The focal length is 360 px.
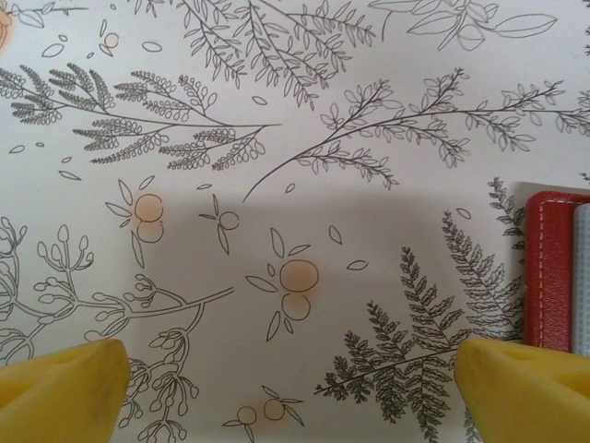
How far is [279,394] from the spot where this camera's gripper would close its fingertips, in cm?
3.1

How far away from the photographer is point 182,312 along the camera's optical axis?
0.397ft

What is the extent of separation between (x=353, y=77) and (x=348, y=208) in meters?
0.047

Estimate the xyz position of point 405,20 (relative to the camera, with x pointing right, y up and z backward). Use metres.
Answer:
(0.038, 0.072, -0.128)

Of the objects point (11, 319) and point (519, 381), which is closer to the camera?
point (519, 381)

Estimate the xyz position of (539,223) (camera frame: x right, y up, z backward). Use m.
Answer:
(0.075, -0.001, -0.110)

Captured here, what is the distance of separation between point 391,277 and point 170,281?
0.075 metres

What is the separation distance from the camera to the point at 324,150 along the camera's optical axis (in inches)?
4.89

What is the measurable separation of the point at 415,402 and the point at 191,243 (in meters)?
0.089

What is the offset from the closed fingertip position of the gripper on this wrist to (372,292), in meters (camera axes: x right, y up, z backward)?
(0.023, 0.012, -0.023)

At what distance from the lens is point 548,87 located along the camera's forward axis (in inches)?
4.76

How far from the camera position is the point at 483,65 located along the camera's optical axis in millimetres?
124

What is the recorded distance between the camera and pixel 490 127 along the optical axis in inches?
4.75

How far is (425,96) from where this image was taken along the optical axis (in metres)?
0.124

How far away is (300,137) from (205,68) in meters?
0.045

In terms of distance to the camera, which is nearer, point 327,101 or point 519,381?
point 519,381

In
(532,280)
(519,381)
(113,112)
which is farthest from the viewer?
(113,112)

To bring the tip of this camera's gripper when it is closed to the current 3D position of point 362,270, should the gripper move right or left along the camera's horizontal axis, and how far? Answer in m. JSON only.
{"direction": "right", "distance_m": 0.019}

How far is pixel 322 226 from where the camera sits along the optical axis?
0.121 meters

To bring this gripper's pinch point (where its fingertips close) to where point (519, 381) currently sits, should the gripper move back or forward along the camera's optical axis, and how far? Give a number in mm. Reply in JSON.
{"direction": "back", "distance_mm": 20}

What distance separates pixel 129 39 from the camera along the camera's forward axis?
136 millimetres

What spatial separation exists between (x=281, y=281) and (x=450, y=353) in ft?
0.191

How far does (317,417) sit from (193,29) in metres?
0.143

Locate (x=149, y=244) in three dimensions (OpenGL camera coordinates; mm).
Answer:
(-52, -8, -125)

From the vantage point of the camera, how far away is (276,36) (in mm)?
131

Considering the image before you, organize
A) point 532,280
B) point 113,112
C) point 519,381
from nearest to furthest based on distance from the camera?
point 519,381
point 532,280
point 113,112

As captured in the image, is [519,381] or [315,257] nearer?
[519,381]
